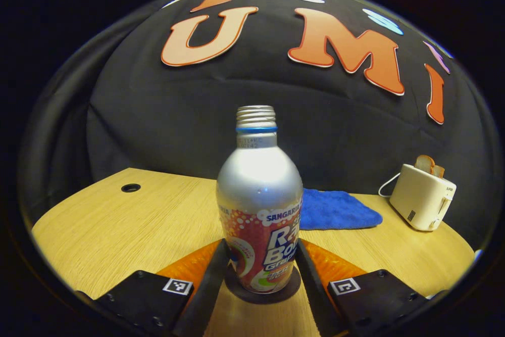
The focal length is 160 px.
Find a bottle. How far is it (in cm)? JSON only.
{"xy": [259, 186], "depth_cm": 8.7}
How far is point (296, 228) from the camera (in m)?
0.11
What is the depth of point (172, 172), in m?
0.42
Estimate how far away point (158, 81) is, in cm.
30.8
